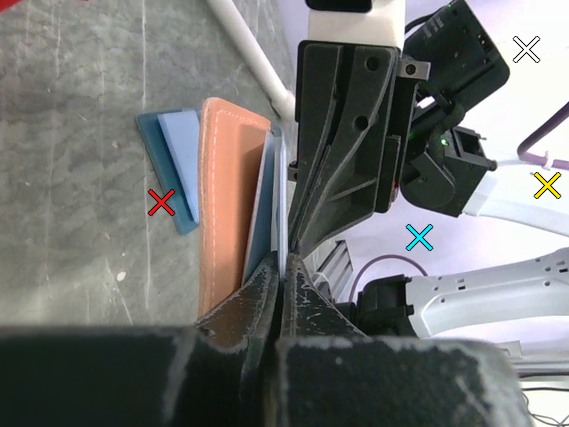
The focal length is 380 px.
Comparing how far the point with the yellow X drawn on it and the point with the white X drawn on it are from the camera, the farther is the point with the white X drawn on it.
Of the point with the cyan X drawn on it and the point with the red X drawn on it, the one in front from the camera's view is the point with the red X drawn on it.
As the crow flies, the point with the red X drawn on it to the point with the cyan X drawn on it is 57 centimetres.
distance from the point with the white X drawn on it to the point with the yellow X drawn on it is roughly 25 centimetres
